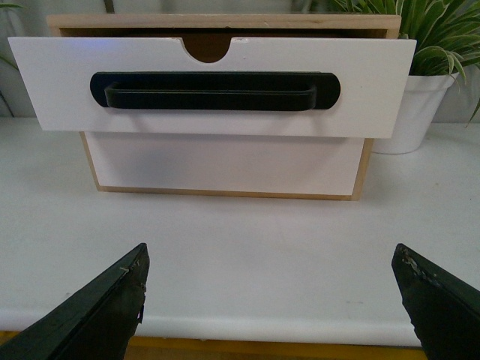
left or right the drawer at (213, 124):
left
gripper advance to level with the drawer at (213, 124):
0.184 m
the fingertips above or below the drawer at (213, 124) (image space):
below
